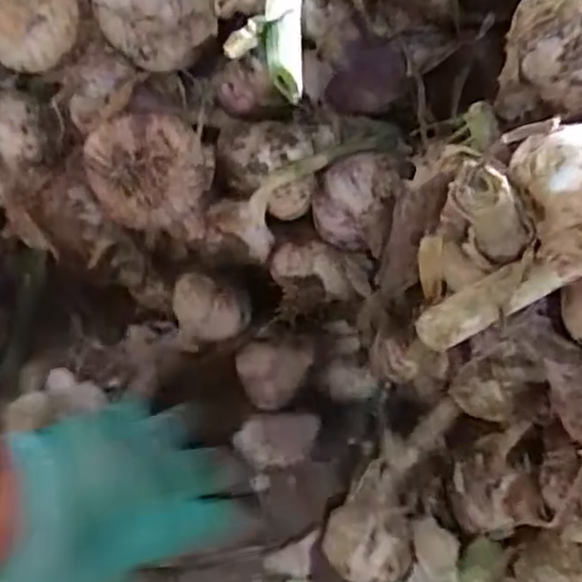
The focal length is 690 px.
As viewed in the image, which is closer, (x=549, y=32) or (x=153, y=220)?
(x=549, y=32)

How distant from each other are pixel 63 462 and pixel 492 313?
8.36 inches

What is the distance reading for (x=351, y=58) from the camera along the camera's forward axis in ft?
0.98

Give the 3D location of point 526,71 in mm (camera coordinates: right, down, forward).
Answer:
(74, -70, 218)

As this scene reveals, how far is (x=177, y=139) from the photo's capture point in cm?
31.4

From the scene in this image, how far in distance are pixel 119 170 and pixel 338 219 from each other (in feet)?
0.34

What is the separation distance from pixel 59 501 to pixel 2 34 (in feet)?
0.72

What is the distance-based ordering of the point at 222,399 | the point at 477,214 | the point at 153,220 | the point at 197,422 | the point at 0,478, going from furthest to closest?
1. the point at 222,399
2. the point at 197,422
3. the point at 153,220
4. the point at 0,478
5. the point at 477,214

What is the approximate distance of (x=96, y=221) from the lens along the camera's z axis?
39.0 cm

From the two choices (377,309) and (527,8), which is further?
(377,309)

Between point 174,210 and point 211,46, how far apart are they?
86mm

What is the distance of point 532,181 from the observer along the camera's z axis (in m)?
0.20

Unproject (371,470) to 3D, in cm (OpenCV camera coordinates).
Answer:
(3.9, 8.7, 34.3)

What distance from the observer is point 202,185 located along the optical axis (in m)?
0.34

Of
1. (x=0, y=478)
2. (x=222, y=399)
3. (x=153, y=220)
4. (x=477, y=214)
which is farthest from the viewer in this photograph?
(x=222, y=399)

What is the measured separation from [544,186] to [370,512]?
205 mm

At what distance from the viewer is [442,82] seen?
29.7 cm

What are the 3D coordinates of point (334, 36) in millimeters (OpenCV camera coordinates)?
(19, -110, 292)

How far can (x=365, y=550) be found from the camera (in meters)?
0.33

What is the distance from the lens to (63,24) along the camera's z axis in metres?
0.33

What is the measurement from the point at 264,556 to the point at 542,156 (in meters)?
0.26

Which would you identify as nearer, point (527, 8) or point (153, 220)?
point (527, 8)

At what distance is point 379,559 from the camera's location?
0.34 m
